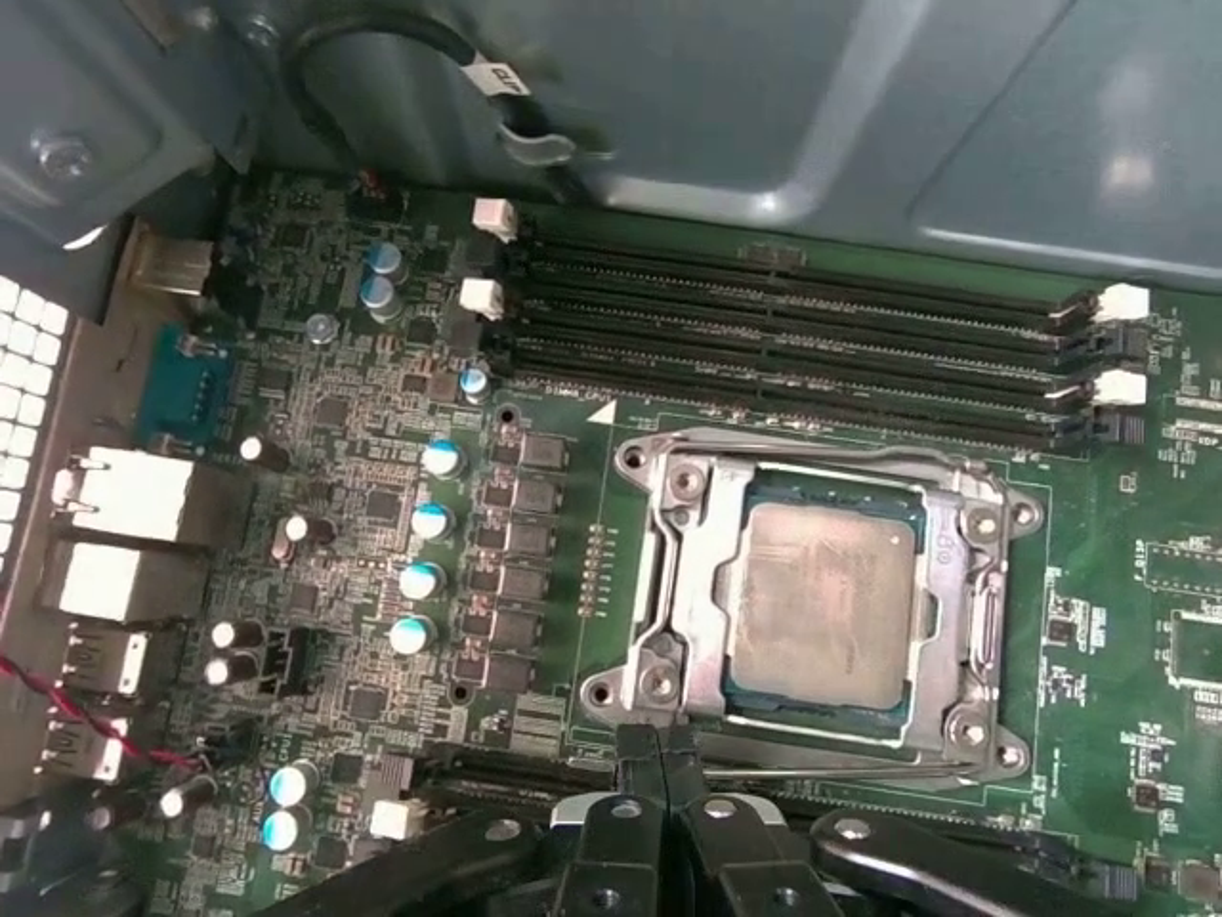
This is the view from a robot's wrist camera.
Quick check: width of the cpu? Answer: 3.9 centimetres
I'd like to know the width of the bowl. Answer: not in frame
